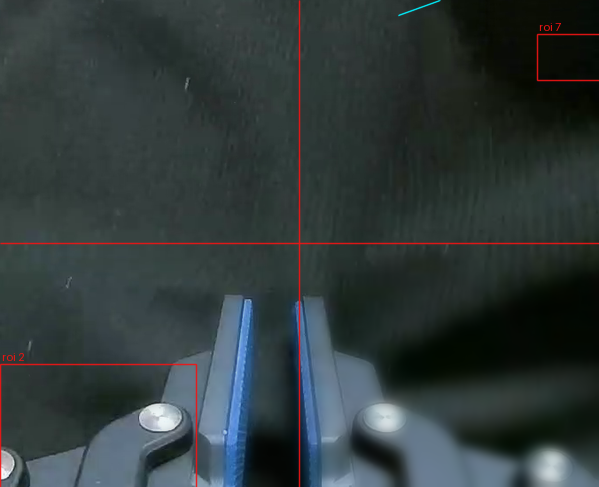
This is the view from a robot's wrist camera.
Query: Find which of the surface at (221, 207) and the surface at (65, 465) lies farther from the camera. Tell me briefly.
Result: Looks like the surface at (221, 207).
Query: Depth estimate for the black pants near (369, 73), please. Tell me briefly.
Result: The depth is 0.153 m.
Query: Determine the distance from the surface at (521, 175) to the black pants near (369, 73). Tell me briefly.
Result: Looks like 0.052 m.
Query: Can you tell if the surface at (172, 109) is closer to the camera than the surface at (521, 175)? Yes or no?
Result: No
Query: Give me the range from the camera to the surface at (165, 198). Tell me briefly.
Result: About 0.161 m from the camera.
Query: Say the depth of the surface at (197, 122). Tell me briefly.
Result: About 0.164 m from the camera.
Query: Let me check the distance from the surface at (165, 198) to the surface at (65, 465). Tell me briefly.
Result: Close to 0.099 m.
